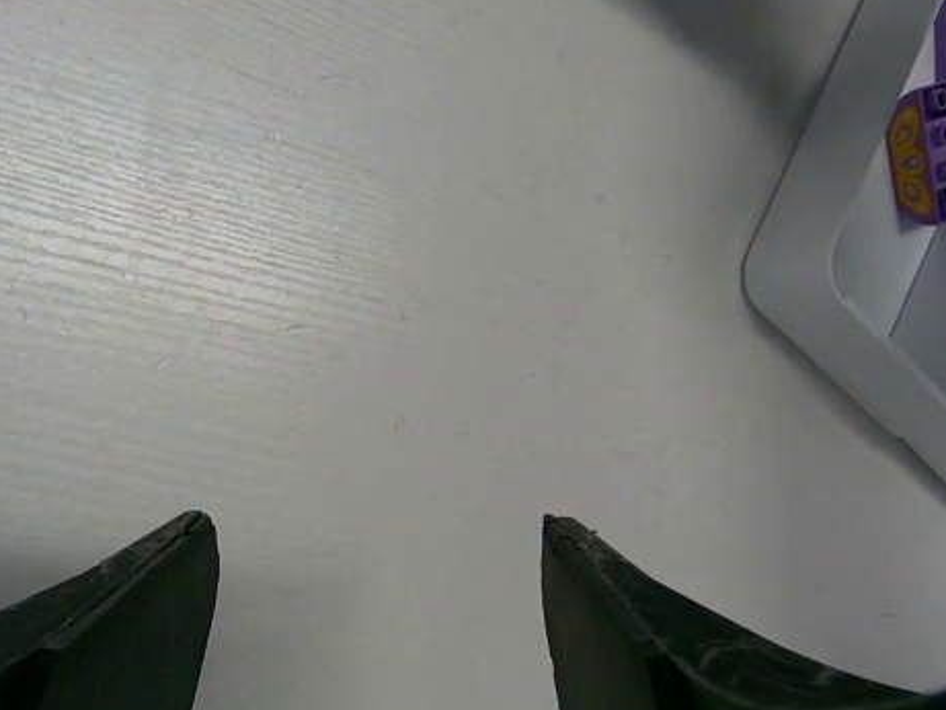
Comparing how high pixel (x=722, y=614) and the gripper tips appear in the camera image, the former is lower.
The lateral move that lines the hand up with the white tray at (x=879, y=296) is 9 inches to the right.
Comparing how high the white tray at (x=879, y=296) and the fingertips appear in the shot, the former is higher.
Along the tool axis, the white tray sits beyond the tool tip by 9 inches.
